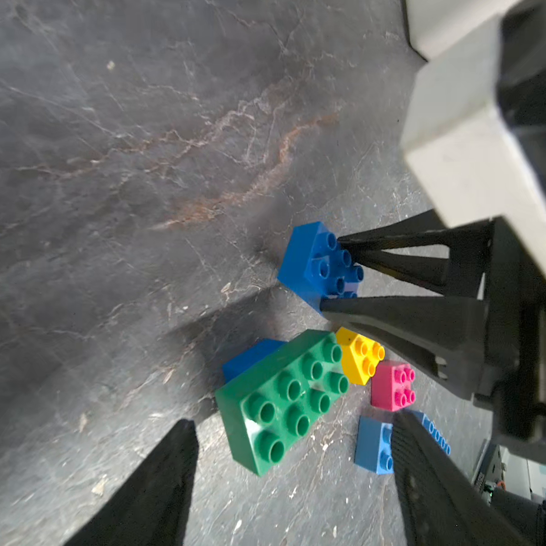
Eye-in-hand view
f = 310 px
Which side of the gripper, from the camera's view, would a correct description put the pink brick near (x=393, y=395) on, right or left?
right
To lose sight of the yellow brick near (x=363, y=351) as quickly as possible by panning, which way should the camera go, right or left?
left
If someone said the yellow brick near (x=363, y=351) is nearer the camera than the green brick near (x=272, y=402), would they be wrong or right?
wrong
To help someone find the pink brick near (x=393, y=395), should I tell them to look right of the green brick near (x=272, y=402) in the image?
yes
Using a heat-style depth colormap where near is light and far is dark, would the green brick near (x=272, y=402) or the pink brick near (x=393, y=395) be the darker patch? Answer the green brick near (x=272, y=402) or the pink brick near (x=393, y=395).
the pink brick
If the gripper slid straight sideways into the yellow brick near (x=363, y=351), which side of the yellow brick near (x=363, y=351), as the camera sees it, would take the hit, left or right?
left
